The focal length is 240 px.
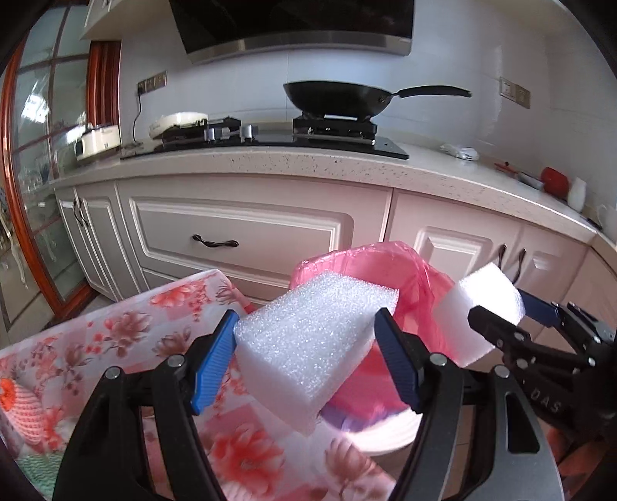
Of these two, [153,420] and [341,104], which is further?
[341,104]

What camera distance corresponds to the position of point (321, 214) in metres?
0.44

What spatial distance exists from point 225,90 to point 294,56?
34.1cm

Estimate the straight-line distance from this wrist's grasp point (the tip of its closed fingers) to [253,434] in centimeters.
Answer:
17.0

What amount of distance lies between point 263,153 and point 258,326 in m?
0.33

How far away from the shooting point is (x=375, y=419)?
0.21m

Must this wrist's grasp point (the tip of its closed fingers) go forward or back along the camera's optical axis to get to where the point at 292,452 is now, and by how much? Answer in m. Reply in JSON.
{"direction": "forward", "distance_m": 0.043}

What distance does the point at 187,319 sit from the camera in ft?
1.03

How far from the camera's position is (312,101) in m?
0.51

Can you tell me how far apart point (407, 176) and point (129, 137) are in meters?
1.55

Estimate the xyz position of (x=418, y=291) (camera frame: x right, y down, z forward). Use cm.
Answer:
(17.0, 5.8, 33.4)

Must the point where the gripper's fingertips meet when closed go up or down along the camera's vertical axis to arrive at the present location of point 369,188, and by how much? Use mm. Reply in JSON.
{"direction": "up", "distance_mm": 144}

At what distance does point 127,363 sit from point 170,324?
9.4 centimetres

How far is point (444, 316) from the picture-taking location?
0.16 meters

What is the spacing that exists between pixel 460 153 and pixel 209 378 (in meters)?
0.86

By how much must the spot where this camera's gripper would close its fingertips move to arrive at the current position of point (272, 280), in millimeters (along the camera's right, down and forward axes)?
(-81, 29, 425)

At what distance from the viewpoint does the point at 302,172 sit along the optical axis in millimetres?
370

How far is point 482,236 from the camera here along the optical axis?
1.216 feet

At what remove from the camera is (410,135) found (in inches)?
30.60

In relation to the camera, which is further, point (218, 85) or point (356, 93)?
point (218, 85)

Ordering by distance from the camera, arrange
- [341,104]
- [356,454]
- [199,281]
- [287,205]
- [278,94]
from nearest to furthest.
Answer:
[356,454] < [199,281] < [287,205] < [341,104] < [278,94]

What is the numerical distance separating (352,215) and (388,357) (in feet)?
1.14

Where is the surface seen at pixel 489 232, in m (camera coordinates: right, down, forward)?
(0.353, -0.041, 0.360)

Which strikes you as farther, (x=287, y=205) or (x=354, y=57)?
(x=354, y=57)

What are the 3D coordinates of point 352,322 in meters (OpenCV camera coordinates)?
(0.024, 0.036, 0.121)

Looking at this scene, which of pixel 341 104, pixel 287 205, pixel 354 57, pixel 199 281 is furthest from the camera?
pixel 354 57

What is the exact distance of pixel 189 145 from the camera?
19.67 inches
